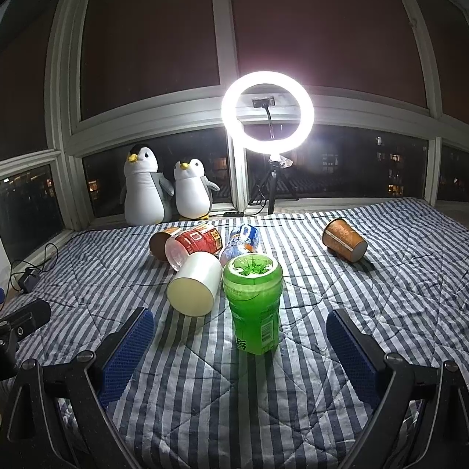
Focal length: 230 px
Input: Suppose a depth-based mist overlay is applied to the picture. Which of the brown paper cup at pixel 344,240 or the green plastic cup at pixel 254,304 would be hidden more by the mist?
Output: the brown paper cup
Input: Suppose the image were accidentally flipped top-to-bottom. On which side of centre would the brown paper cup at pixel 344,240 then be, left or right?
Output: right
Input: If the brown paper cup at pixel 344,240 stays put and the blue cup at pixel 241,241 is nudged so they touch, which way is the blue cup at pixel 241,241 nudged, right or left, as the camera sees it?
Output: right
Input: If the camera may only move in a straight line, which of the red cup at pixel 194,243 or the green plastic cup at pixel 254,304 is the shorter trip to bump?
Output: the green plastic cup
